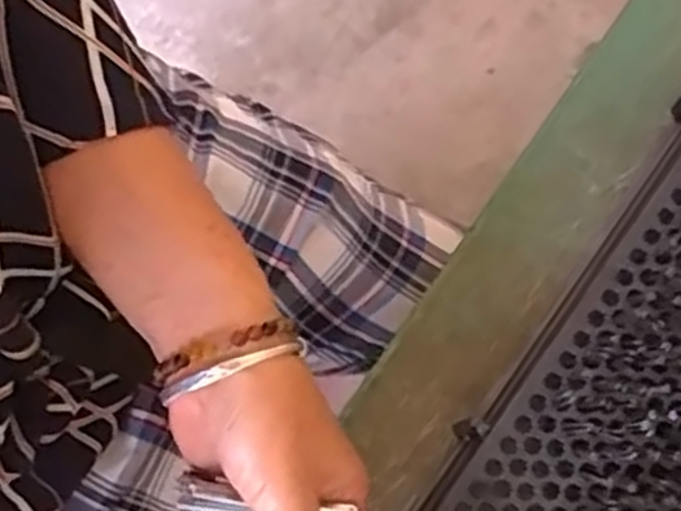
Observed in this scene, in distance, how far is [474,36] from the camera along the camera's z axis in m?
1.163

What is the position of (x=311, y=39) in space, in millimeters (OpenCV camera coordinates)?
(-37, -281, 1156)

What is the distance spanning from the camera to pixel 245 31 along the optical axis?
117.8 centimetres

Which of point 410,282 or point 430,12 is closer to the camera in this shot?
point 410,282

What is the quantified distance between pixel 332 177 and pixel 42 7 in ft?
0.776

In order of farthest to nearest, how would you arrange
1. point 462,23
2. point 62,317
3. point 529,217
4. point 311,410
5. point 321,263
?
1. point 462,23
2. point 321,263
3. point 529,217
4. point 62,317
5. point 311,410

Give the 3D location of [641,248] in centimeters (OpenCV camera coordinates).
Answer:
(13.9, -0.3, 39.6)

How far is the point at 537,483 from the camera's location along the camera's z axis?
368 mm

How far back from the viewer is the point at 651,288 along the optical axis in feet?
1.267

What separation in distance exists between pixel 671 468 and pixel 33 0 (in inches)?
12.75

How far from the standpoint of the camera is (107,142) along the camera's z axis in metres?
0.330

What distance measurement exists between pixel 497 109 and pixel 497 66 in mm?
57

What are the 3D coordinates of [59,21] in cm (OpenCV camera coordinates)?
(-10.8, -8.9, 33.8)

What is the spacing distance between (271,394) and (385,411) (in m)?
0.140

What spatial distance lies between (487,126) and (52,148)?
33.08 inches

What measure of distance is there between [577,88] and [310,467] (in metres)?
0.282

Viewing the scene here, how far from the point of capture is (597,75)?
19.33 inches

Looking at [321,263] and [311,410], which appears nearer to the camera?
[311,410]

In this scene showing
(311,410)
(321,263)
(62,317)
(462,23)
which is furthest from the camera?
(462,23)

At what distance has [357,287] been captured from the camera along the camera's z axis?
548 mm

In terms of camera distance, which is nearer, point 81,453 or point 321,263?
point 81,453

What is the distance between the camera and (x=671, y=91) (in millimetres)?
484

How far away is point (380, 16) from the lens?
47.47 inches
